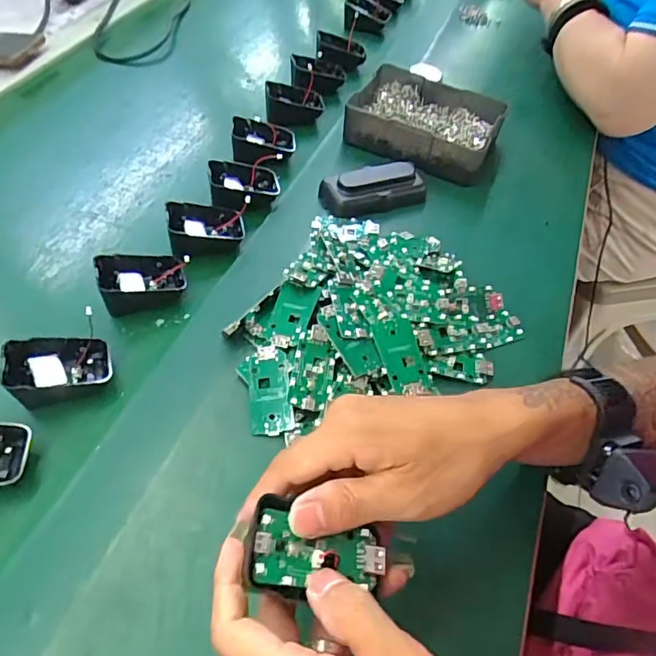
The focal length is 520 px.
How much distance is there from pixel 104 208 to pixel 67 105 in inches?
9.88

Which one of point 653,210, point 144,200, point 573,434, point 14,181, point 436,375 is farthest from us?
point 653,210

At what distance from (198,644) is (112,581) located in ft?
0.205

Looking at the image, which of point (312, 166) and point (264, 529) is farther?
point (312, 166)

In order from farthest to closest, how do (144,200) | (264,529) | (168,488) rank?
(144,200), (168,488), (264,529)

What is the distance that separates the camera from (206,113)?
64.7 cm

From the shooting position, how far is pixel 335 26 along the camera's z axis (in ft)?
3.748

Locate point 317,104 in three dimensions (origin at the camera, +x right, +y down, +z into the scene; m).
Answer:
(-0.013, -0.275, 0.638)

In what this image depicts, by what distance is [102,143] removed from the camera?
0.593 m

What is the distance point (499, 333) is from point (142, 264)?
1.017ft

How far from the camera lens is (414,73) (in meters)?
0.641

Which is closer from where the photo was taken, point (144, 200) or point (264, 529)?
point (264, 529)

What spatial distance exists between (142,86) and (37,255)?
0.316m

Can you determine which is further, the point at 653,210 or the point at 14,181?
the point at 653,210

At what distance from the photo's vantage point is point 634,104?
1.996 ft

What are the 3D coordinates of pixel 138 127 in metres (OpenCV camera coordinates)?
(-0.225, -0.237, 0.614)

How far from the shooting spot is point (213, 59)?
0.727 metres

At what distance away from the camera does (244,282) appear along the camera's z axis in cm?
48.0

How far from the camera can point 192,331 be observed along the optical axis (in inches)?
17.01

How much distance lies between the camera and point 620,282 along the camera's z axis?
0.830 m

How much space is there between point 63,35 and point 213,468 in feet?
2.343

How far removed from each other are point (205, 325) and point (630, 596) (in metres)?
0.409

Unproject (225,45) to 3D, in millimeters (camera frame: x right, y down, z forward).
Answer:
(-146, -402, 737)
